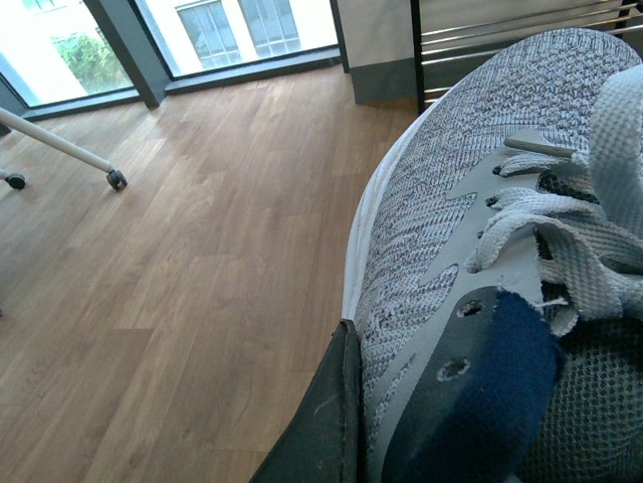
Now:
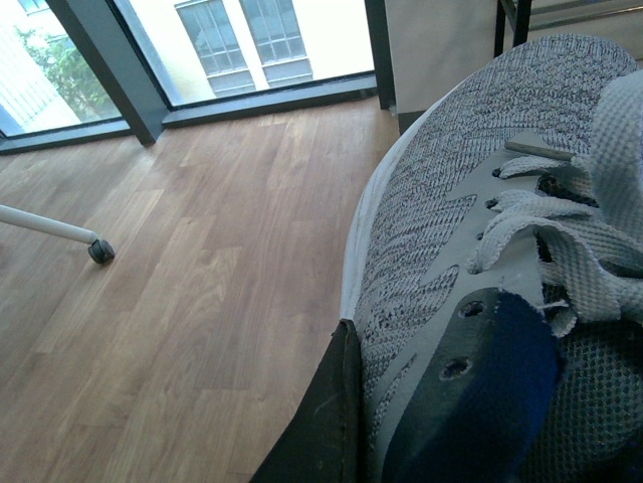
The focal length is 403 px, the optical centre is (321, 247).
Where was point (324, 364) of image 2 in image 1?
on the gripper
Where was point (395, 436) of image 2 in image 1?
on the gripper
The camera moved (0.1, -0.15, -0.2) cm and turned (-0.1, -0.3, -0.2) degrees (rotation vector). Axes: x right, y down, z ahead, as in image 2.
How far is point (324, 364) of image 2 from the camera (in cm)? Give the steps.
In image 1: it moves with the camera, so can't triangulate
Depth by eye ≈ 8.4 cm
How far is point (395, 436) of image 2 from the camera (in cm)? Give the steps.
In image 1: it moves with the camera, so can't triangulate
Depth by eye ≈ 6.5 cm
